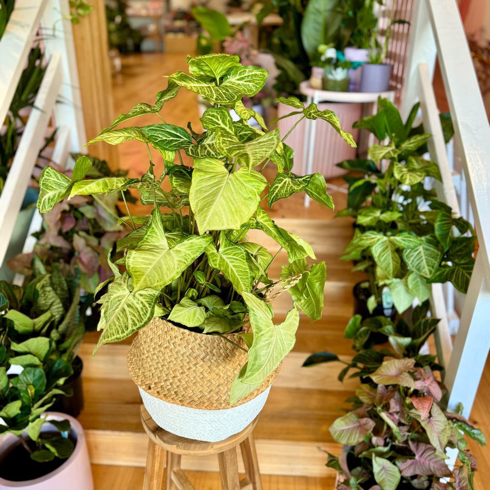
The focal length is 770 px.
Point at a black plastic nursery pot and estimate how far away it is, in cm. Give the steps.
Position in the image: (76, 390)
Endpoints: (66, 413), (80, 359)
Span in the image = sqrt((80 - 66)^2 + (413 - 359)^2) = 56 px
True span: about 14.8 cm
Depth = focal length * true span / span in the image = 770 * 14.8 / 56 = 203.5 cm
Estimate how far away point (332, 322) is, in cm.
249.3
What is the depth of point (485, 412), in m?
2.223
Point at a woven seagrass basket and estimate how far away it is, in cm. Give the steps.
Position in the image: (187, 366)
Endpoints: (130, 350), (267, 387)
Span in the image = sqrt((267 - 130)^2 + (387 - 350)^2) = 142 px
True span: about 24.4 cm
Depth = focal length * true span / span in the image = 770 * 24.4 / 142 = 132.3 cm
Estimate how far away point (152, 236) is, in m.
1.223
